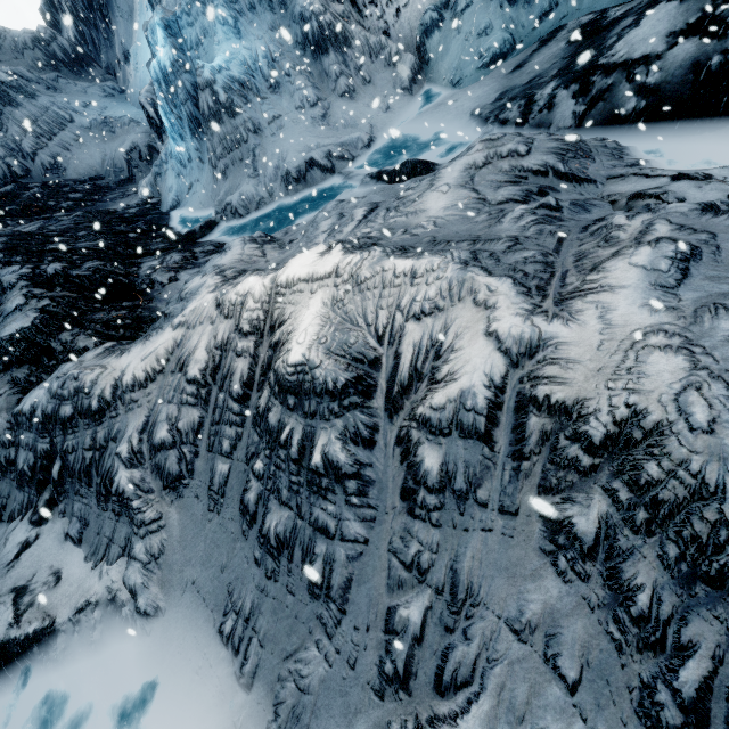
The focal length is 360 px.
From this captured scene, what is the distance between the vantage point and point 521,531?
2.37 m

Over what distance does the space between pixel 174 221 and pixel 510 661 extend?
14.7 meters

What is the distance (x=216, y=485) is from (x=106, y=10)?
35462 mm

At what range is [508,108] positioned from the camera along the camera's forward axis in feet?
24.7

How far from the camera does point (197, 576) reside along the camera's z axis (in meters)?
3.98

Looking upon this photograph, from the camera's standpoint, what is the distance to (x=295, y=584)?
10.7 ft

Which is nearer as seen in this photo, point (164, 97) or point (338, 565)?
point (338, 565)

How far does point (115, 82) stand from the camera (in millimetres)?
25453

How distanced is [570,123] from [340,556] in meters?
7.80

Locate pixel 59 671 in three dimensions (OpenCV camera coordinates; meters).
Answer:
(-3.54, 3.57, 4.23)

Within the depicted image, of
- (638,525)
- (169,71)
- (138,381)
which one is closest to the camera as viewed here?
(638,525)

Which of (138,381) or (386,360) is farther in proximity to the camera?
(138,381)

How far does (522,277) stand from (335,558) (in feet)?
9.48

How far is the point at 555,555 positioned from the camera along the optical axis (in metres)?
2.20

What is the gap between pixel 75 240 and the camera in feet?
31.8

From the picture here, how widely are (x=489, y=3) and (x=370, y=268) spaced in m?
10.8

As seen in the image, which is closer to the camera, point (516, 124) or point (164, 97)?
point (516, 124)

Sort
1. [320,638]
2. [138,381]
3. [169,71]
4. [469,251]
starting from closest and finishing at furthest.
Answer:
[320,638] < [469,251] < [138,381] < [169,71]

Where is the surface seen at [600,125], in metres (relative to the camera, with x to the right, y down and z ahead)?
(3.97, -4.01, 6.12)

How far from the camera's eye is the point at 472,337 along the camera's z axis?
2945 millimetres

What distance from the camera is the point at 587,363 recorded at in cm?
235

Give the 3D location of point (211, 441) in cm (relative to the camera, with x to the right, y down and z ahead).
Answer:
(-184, 92, 437)

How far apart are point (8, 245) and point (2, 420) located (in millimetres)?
4821
